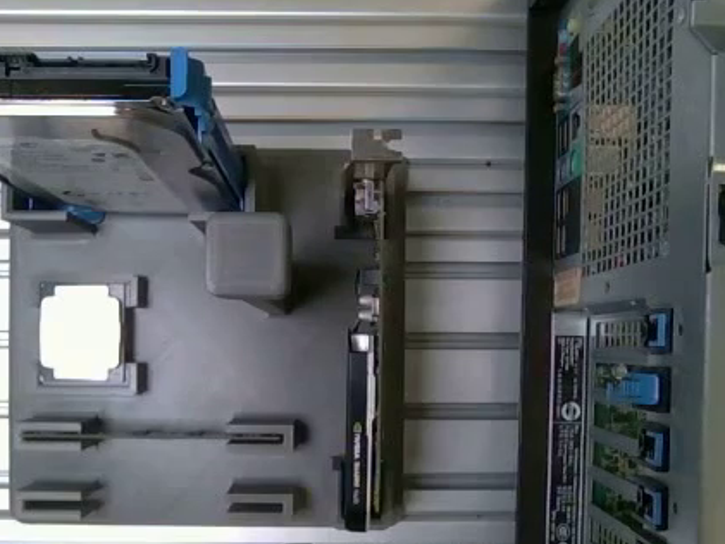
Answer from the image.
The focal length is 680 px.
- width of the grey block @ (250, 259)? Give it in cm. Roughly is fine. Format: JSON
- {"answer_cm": 3}
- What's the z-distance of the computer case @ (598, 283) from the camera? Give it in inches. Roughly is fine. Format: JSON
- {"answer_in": 12}
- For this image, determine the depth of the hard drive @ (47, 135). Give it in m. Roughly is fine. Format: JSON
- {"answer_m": 0.24}
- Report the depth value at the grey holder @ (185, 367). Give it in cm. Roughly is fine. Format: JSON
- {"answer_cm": 37}
